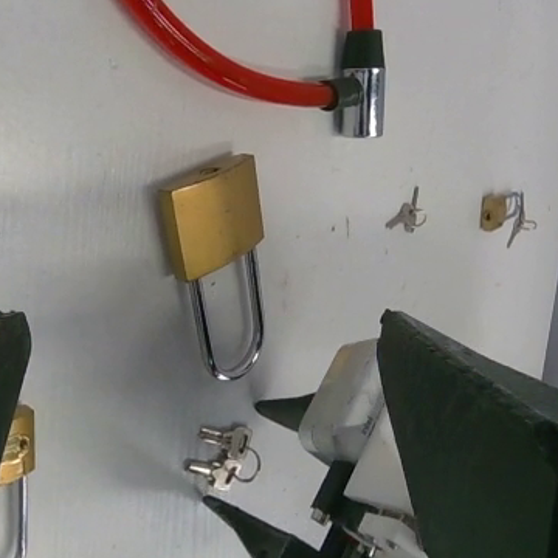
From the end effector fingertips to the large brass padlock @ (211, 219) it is 0.133 m.
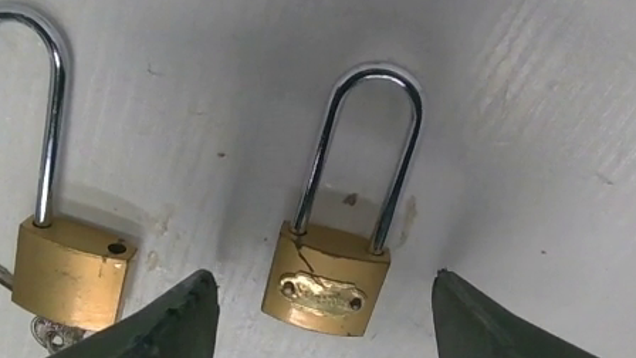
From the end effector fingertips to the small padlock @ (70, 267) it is 0.067 m.
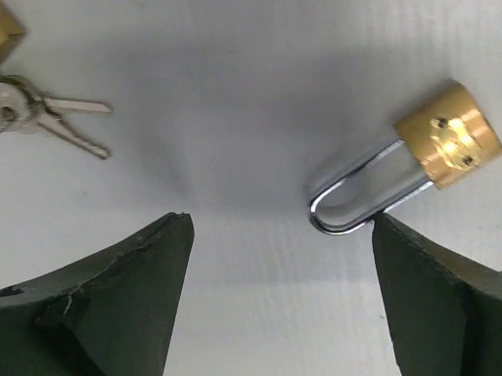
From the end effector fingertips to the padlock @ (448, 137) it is 0.068 m.
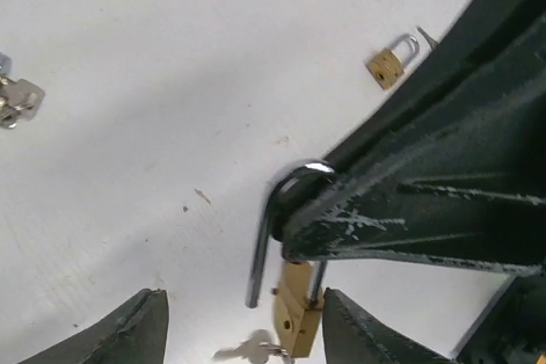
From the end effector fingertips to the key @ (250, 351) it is 0.174 m.
